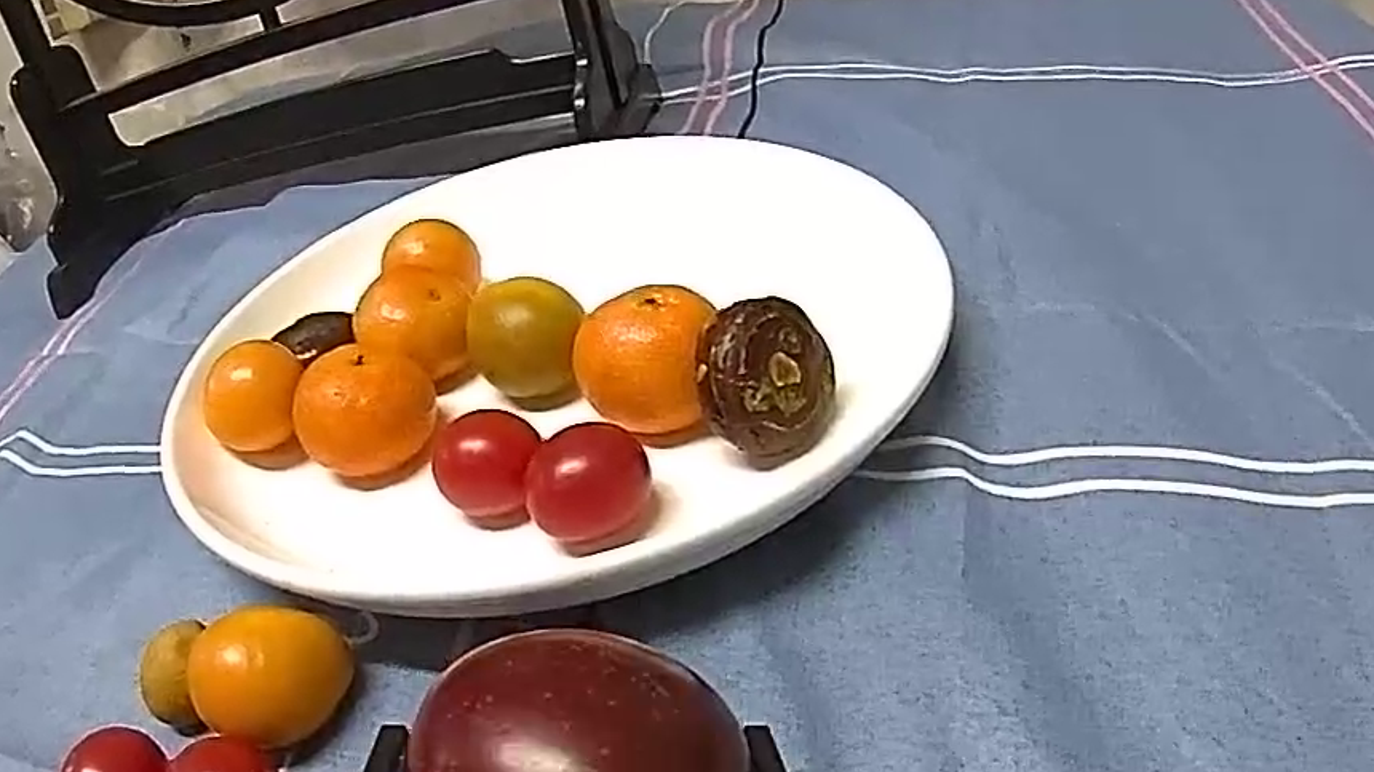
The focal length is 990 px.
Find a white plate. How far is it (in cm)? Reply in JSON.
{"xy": [727, 221], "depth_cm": 35.8}
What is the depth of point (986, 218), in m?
0.339
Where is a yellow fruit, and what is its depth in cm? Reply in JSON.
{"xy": [266, 668], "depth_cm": 22.4}
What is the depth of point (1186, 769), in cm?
16.7
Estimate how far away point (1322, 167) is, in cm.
30.7
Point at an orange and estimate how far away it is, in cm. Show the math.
Position in the image: (363, 401)
Edge pixels: (293, 412), (436, 412)
Size in pixels = 436 − 293 = 143 px
Real size ≈ 4.4 cm
Distance = focal length × real size ÷ size in pixels = 990 × 4.4 ÷ 143 = 30.5 cm
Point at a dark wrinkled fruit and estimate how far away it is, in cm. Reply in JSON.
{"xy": [762, 365], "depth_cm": 25.1}
